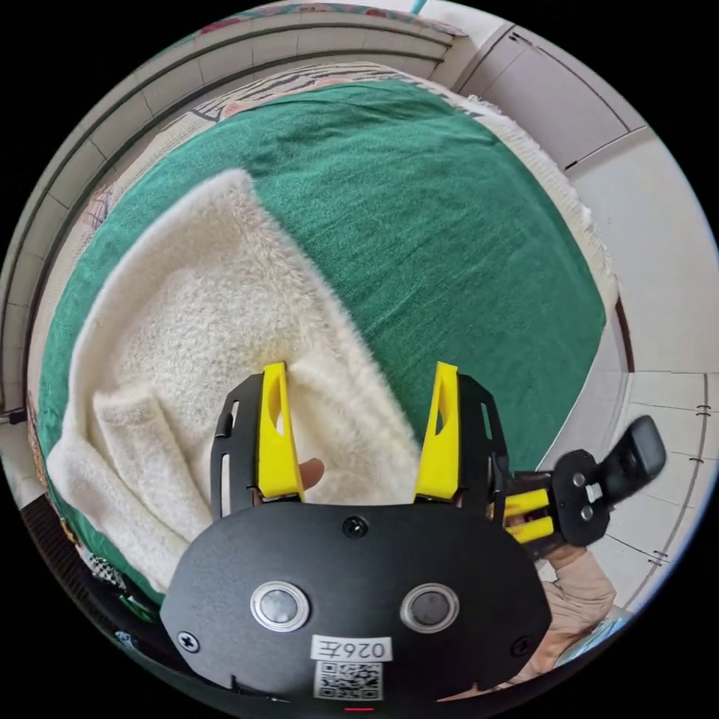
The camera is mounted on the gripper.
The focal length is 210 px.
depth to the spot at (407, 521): 4.7 centimetres
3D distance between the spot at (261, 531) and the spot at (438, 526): 4.8 centimetres
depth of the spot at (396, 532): 4.5 centimetres
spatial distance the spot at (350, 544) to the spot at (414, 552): 1.7 centimetres
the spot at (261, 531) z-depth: 4.3 centimetres
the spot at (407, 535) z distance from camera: 4.4 centimetres
